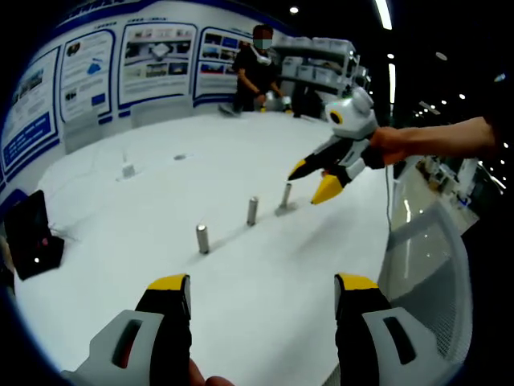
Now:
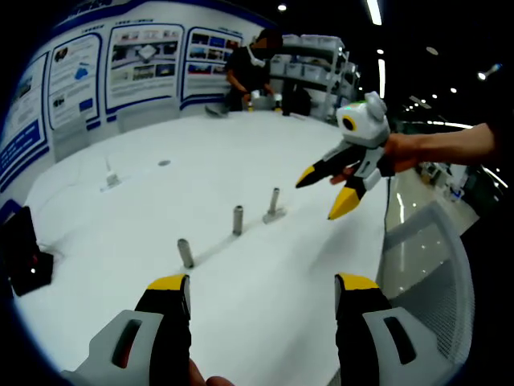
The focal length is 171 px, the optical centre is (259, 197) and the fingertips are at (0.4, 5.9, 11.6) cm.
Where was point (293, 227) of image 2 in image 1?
[304, 222]
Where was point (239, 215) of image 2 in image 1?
[254, 206]
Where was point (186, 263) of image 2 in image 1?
[202, 249]
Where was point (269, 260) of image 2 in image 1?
[280, 250]
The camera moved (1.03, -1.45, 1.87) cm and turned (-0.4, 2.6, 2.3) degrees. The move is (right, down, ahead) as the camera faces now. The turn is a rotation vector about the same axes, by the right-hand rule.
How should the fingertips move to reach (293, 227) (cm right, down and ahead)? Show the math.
Same point in image 1: (304, 222)
Lens distortion: small
Without the rotation = (304, 222) rotated by (0.4, -2.6, -2.3) degrees = (297, 219)
Disparity in y = 219 - 227 = -8 px, too small to triangulate
Depth: about 31.9 cm
Right of the camera: about 6.5 cm
Down from the camera: about 5.9 cm
From the fingertips = (right, down, depth) - fingertips = (6.5, 5.9, 31.9) - (0.4, 5.9, 11.6) = (6.1, 0.0, 20.3) cm
Between the fingers? no
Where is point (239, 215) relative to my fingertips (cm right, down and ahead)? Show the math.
Same point in image 1: (254, 206)
Lens distortion: too large to triangulate
Depth: about 26.0 cm
Right of the camera = (x - centre x) * depth / focal length = (239 - 259) * 26.0 / 171 = -3.0 cm
Down from the camera = (y - centre y) * depth / focal length = (215 - 197) * 26.0 / 171 = 2.7 cm
From the fingertips = (right, down, depth) - fingertips = (-3.0, 2.7, 26.0) - (0.4, 5.9, 11.6) = (-3.4, -3.2, 14.4) cm
Between the fingers? no
